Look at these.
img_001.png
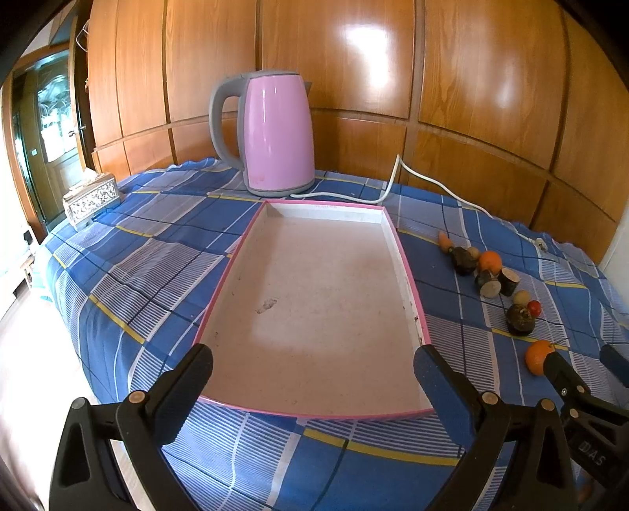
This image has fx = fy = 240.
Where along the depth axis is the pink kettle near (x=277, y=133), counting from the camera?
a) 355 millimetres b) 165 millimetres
a
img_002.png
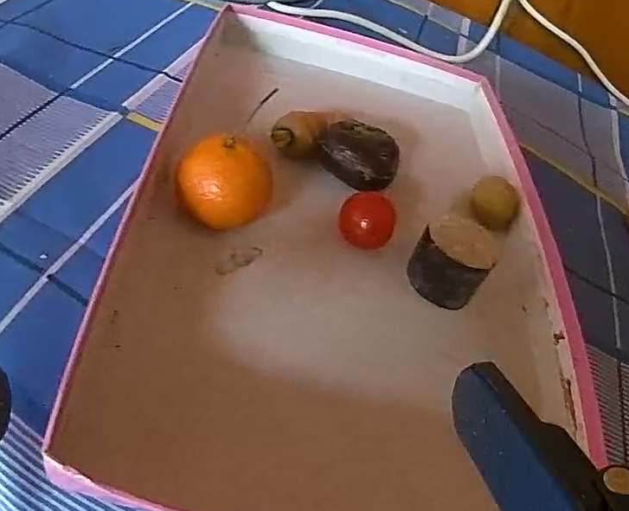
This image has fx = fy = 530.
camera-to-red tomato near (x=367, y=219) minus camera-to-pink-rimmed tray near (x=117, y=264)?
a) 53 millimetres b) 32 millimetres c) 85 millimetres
a
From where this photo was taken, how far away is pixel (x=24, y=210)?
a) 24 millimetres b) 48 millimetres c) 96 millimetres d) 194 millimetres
d
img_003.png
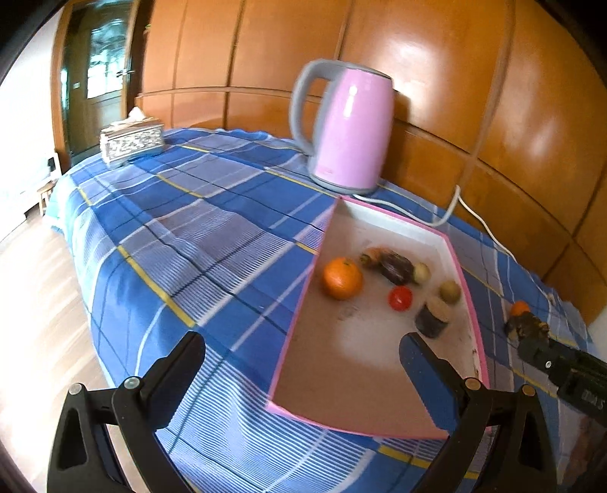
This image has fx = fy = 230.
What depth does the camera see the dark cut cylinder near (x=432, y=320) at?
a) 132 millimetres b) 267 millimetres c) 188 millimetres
c
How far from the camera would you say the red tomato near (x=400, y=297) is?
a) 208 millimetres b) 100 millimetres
a
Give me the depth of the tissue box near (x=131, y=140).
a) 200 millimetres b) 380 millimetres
b
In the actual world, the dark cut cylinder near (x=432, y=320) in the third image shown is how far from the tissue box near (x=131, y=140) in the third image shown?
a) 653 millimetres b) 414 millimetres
a
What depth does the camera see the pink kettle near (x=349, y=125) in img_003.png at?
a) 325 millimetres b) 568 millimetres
a
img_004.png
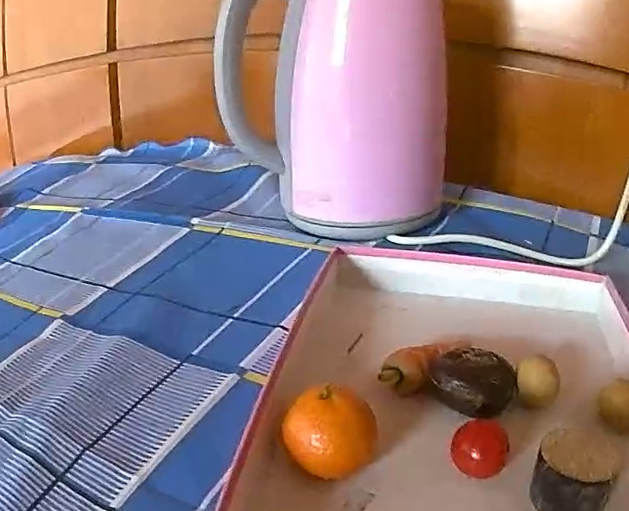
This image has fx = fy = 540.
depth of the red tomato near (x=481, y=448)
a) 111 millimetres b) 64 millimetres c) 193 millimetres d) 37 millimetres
c
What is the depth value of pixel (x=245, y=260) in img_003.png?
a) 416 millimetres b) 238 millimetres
b
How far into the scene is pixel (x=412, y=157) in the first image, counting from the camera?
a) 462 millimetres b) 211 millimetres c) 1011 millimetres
a
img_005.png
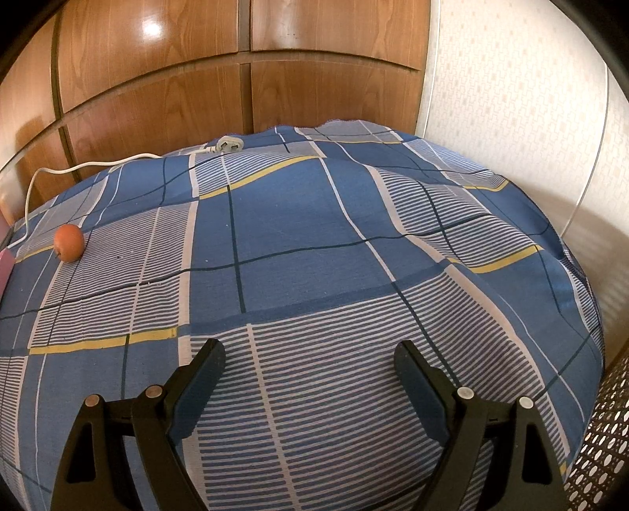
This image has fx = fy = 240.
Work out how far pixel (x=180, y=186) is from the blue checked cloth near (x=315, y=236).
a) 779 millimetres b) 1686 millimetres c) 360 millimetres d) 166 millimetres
d
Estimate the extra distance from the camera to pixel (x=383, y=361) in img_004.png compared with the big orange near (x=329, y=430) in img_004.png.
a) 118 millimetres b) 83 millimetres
b
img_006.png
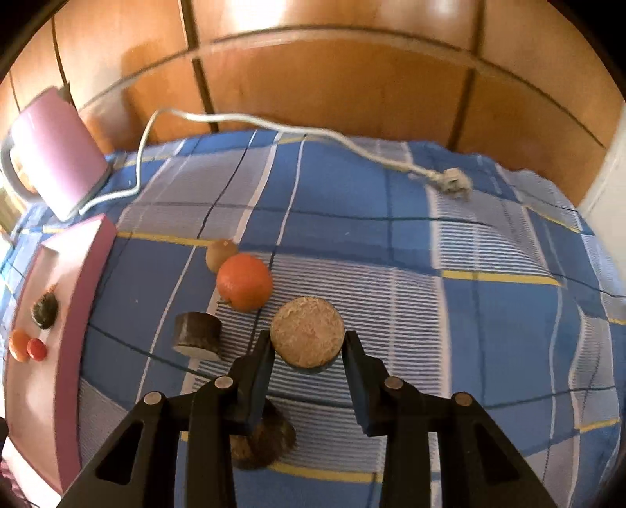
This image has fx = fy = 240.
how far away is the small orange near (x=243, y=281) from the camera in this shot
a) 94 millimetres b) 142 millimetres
b
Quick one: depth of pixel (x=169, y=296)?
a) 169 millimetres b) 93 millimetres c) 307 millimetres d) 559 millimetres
a
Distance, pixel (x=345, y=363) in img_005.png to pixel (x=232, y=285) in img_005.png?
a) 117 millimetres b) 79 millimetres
b
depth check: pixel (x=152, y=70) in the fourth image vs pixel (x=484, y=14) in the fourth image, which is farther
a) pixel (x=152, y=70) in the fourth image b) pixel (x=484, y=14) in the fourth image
a
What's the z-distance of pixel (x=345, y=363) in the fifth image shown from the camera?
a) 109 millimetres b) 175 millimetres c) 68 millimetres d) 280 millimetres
a
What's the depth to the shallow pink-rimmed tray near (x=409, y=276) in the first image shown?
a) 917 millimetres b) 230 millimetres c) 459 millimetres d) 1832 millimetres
b
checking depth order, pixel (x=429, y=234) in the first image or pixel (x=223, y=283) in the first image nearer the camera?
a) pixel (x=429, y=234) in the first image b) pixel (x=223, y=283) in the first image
b
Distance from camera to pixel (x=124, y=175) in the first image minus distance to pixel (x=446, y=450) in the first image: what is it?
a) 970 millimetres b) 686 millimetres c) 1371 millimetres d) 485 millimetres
b
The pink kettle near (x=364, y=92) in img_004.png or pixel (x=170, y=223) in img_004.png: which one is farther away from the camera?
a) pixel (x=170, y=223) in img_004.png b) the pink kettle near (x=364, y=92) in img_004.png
a
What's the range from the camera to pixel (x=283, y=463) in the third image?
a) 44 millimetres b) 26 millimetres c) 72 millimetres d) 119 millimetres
d
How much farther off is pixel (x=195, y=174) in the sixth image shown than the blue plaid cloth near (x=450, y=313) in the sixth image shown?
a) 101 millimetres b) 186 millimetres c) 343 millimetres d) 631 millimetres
a
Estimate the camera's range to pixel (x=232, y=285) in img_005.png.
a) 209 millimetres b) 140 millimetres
b
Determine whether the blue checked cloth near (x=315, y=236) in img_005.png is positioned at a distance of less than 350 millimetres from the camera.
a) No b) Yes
b
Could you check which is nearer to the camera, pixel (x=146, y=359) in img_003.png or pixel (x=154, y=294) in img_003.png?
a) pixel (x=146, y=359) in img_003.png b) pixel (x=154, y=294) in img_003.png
a
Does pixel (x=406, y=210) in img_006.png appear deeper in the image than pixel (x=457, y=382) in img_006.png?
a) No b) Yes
b
